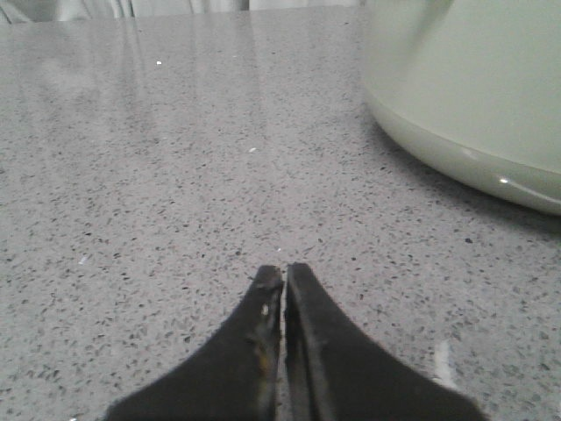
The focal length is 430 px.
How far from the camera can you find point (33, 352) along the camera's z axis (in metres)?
0.157

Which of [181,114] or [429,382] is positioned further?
[181,114]

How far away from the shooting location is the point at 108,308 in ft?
0.566

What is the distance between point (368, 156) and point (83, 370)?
0.606 ft

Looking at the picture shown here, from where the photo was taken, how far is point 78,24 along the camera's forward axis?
561 millimetres

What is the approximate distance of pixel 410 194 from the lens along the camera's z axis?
8.99 inches

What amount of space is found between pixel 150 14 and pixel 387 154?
1.508 ft

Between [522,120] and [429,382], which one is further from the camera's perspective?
[522,120]

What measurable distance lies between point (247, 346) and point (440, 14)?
6.28 inches

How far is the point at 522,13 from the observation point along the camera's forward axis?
0.503ft

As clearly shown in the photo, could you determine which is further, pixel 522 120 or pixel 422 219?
pixel 422 219

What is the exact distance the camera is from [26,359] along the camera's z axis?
0.155m

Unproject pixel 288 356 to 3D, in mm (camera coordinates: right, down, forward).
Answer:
(2, 38, 101)

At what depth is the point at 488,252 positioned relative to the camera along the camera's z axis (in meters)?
0.191

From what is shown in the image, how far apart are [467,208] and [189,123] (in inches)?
7.60

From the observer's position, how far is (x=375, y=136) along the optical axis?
283mm

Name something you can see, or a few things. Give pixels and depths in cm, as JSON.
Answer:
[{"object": "pot", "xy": [473, 96], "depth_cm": 17.8}]

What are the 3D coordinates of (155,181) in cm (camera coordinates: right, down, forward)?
(-7.2, -0.6, 24.7)
